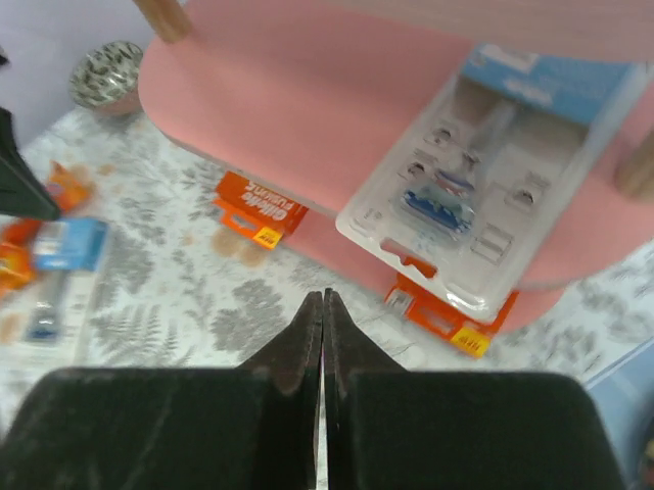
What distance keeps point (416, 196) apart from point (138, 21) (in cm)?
62.9

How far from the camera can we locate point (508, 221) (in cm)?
22.2

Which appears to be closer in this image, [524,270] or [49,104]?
[524,270]

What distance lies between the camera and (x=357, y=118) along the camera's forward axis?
0.884ft

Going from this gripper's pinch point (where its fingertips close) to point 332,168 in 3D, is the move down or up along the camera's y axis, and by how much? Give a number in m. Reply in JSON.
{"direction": "up", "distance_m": 0.071}

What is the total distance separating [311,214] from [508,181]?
24.2 centimetres

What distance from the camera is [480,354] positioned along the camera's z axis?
337 millimetres

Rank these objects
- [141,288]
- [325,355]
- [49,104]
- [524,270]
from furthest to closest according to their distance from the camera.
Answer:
[49,104] > [141,288] > [524,270] > [325,355]

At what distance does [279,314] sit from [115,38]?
0.529 metres

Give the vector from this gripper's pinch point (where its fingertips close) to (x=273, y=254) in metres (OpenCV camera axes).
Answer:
(-0.061, -0.013, 0.316)

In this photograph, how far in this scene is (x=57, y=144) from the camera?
1.997ft

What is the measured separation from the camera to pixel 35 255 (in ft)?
1.673

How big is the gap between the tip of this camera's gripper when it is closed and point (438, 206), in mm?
112

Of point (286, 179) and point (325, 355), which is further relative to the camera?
point (286, 179)

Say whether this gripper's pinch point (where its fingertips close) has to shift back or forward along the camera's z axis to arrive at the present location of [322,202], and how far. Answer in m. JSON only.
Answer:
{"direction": "forward", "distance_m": 0.104}

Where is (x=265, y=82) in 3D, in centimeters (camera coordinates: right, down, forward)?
(-4.6, -12.5, 29.8)

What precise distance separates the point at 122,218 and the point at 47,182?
4.84 inches

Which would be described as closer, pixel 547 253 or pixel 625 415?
pixel 547 253

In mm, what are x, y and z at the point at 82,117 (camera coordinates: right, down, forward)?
(-381, -205, 618)

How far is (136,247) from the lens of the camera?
50.8 cm

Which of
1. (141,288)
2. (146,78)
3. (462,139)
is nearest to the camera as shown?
(462,139)

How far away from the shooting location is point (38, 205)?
14.39 inches

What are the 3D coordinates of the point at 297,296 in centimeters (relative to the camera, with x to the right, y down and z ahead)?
(-3.2, 5.2, 44.1)

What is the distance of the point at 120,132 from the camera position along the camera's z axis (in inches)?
23.20

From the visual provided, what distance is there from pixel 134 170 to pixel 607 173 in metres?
0.544

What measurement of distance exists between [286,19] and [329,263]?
0.224 meters

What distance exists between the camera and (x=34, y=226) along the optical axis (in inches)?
20.57
